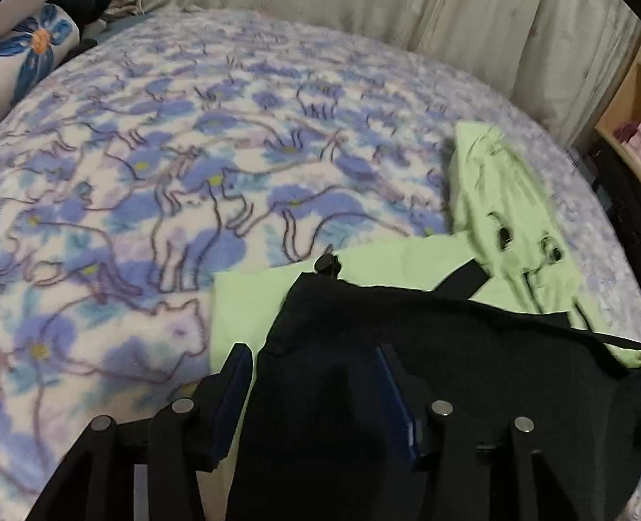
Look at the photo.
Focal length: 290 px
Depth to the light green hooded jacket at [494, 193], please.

Relative to the camera, the light green hooded jacket at [494, 193] sits at a depth of 305 millimeters.

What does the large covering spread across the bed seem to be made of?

Soft, plush fabric

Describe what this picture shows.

Black gripper jaws reach toward a black piece of fabric and a pale green hooded garment lying on a bed covered with a purple, white and blue blanket patterned with flowers and cats.

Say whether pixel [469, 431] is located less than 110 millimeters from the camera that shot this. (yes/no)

Yes

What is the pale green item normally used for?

It is worn on the upper body as clothing, with a hood to cover the head.

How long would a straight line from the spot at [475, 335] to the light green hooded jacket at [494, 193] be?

A string stretched from the spot at [475, 335] to the light green hooded jacket at [494, 193] would measure 212 millimeters.

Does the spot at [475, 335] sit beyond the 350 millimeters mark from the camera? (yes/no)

No

